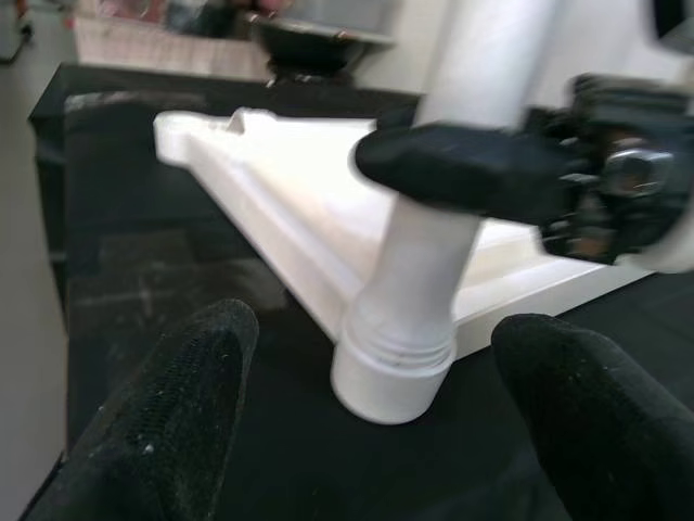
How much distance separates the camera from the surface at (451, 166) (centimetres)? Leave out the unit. 10.6
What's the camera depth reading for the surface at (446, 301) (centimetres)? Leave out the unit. 16.4
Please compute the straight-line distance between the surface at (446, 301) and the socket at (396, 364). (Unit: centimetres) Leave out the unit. 3.3
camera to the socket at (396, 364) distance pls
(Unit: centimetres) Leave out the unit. 17.3
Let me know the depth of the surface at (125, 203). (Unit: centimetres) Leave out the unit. 30.8
